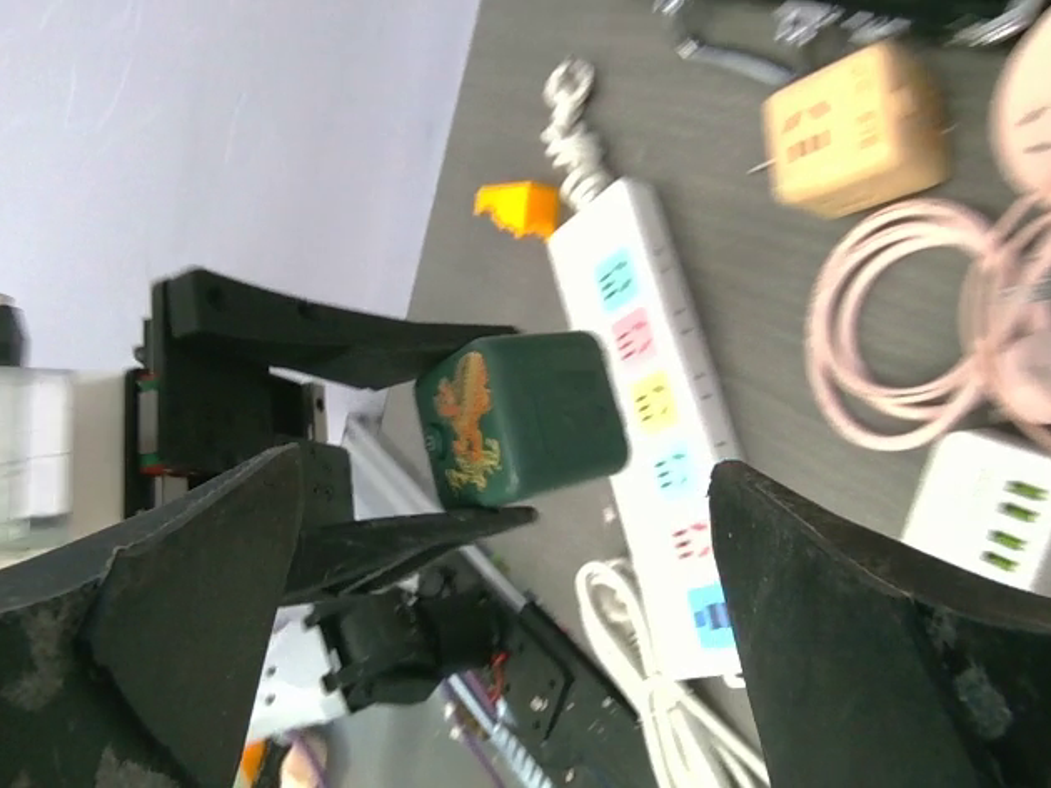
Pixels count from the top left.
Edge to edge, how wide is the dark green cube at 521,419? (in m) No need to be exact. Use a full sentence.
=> A grasp on the dark green cube at 521,419 requires a jaw opening of about 0.07 m.
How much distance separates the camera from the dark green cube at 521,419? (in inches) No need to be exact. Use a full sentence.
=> The distance from the camera to the dark green cube at 521,419 is 9 in.
